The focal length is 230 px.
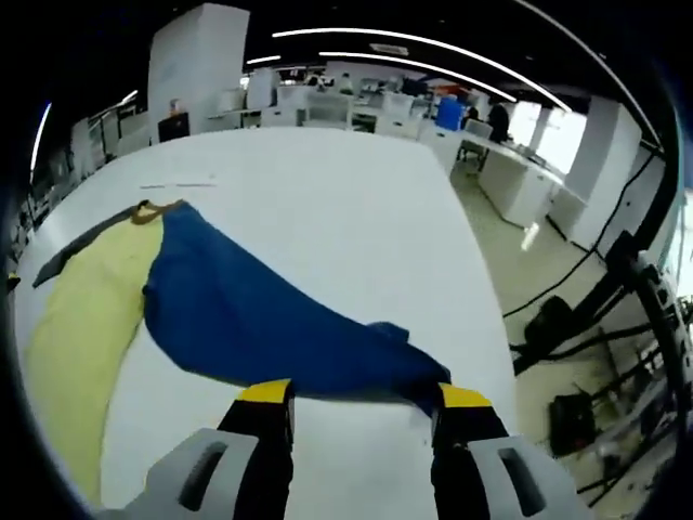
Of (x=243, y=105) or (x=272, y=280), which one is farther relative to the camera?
(x=243, y=105)

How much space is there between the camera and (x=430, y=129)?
1690 mm

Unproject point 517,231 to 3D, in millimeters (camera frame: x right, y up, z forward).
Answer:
(1850, 559, 2199)

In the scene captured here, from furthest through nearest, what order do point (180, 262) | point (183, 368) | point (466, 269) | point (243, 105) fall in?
point (243, 105) > point (466, 269) > point (180, 262) > point (183, 368)

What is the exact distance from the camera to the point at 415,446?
0.118 m

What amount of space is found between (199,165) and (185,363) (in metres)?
0.534

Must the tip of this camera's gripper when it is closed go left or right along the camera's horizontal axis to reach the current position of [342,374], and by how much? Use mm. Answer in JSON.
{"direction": "left", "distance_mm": 23}

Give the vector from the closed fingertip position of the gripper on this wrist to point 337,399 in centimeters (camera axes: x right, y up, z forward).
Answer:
(-2.6, -2.5, 1.1)

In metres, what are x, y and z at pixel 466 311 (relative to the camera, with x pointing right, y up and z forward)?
(0.105, -0.032, 0.207)

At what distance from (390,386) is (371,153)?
1.869 ft

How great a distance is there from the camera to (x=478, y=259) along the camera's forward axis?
0.270 meters

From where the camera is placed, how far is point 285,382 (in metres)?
0.095

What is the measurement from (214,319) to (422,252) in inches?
8.96

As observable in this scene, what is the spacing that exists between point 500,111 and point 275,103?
12.116 ft

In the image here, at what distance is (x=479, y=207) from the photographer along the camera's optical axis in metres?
2.434

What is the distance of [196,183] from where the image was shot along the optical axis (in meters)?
0.345

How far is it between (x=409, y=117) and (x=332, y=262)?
217.9cm

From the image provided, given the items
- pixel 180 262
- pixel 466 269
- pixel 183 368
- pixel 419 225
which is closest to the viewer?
pixel 183 368

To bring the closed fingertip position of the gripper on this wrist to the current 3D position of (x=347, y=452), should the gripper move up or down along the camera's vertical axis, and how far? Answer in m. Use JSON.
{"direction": "down", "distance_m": 0.052}

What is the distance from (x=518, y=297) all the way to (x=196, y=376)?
1.851 metres

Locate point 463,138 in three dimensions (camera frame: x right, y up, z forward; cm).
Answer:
(98.0, 132.0, 169.7)

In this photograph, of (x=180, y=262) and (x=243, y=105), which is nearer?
(x=180, y=262)

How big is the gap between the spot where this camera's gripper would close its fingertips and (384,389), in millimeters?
28

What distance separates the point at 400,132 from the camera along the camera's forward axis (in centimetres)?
175.2

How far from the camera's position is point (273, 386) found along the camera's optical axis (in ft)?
0.300

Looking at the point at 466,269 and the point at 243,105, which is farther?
the point at 243,105

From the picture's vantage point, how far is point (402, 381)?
143mm
